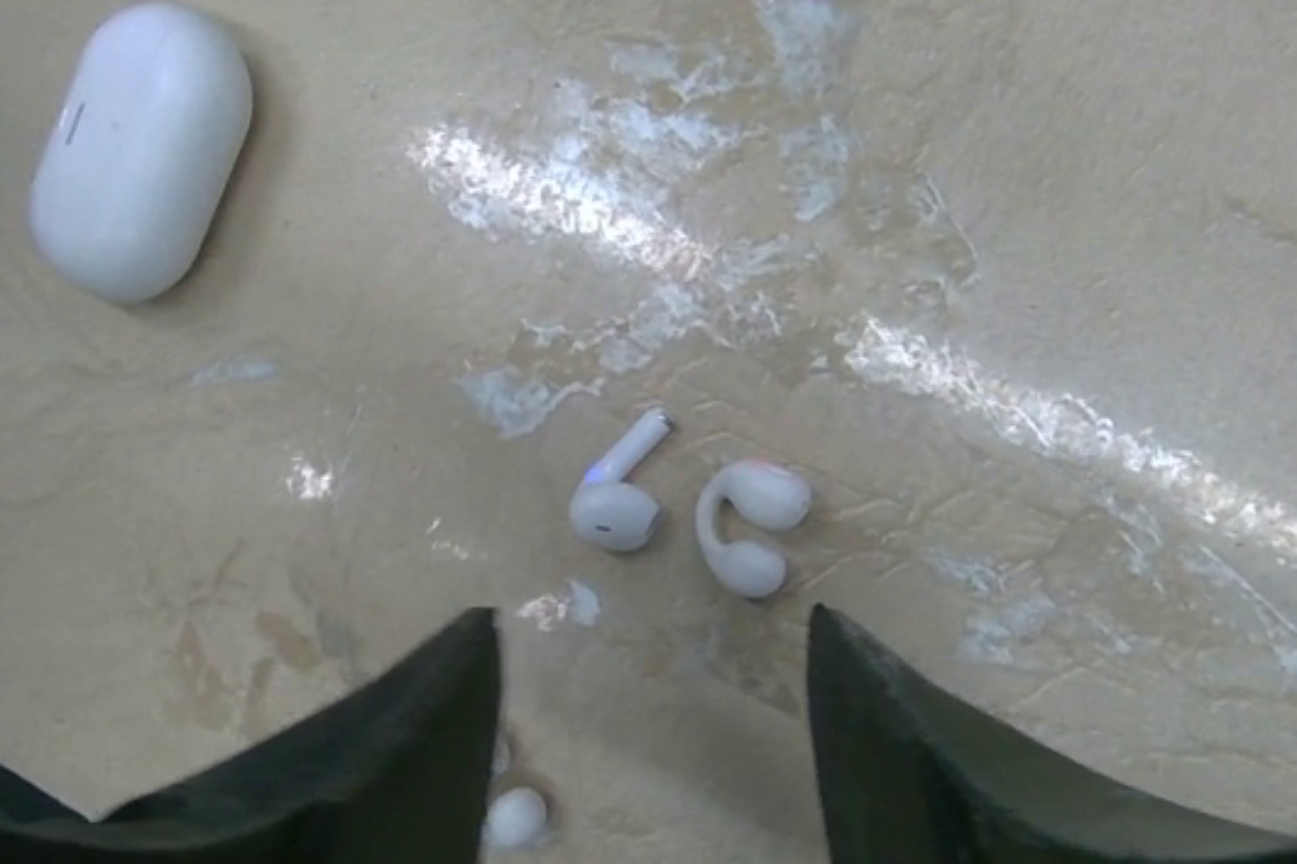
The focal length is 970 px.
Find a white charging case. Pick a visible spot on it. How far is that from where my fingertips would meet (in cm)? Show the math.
Where the fingertips would meet: at (653, 630), depth ~ 14.9 cm
White charging case: at (157, 113), depth ~ 20.5 cm
Forward = object depth - fingertip depth = 20.5 - 14.9 = 5.6 cm
Right of the fingertips ~ -10.7 cm
Down from the fingertips ~ -10.4 cm
Total distance = sqrt(forward**2 + right**2 + down**2) = sqrt(5.6**2 + (-10.7)**2 + (-10.4)**2) = 15.9 cm
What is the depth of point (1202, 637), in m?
0.186
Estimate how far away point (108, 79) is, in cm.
20.6
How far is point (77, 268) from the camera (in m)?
0.212
